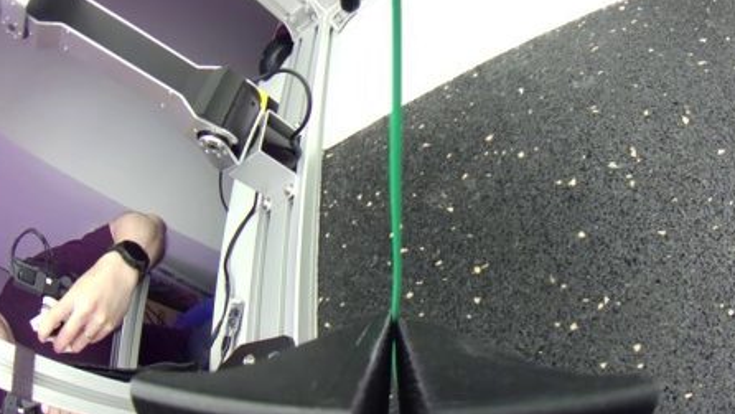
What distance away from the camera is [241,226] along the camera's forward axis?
525mm

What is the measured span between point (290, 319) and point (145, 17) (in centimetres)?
204.8

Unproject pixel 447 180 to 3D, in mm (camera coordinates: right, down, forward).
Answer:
(66, -22, 304)

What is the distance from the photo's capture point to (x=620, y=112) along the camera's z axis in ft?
0.733

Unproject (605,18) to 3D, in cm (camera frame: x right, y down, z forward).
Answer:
(21.5, -17.8, 26.3)

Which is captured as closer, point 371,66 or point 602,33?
point 602,33

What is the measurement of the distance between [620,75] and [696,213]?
0.429ft

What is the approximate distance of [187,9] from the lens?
1.843m

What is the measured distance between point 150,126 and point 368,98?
142.1cm

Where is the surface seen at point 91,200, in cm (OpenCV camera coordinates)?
(-106.5, -3.6, 115.6)

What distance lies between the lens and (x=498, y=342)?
21.8 centimetres

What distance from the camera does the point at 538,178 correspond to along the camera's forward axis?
0.818ft

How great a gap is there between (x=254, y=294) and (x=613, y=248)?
1.077 feet

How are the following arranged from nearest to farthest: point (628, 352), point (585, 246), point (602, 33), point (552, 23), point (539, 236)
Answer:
point (628, 352) → point (585, 246) → point (539, 236) → point (602, 33) → point (552, 23)

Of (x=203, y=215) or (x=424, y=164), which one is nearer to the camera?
(x=424, y=164)

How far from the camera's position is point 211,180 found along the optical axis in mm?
1634

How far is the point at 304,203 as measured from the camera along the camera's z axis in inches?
15.17

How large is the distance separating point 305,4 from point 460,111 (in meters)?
0.442

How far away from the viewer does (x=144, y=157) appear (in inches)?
54.49

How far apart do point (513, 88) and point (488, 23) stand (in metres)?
0.130

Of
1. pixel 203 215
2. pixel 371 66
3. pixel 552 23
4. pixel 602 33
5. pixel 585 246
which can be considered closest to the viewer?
pixel 585 246

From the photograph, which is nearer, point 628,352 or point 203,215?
point 628,352

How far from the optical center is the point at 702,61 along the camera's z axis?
7.30 inches
